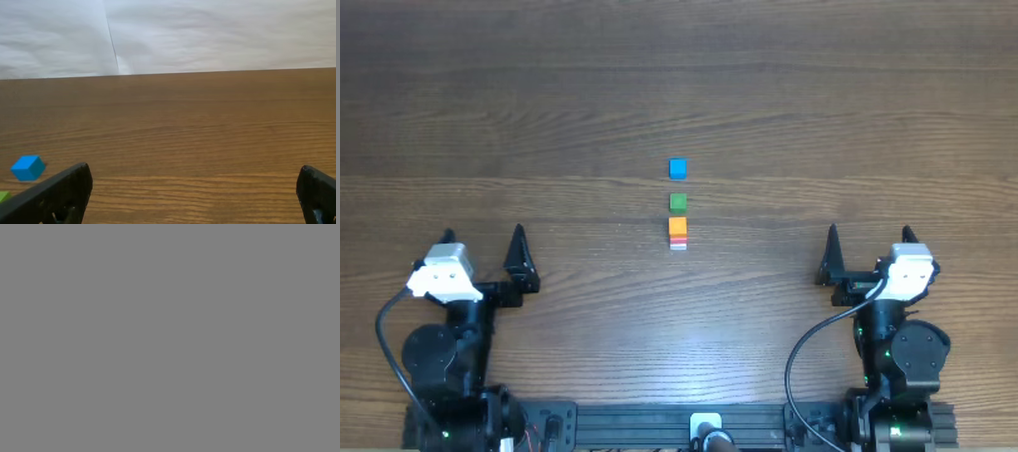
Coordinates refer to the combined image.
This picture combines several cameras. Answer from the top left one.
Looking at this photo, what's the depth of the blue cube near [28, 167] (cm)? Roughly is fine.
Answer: approximately 31 cm
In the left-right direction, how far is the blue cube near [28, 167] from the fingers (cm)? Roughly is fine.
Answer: left by 24 cm
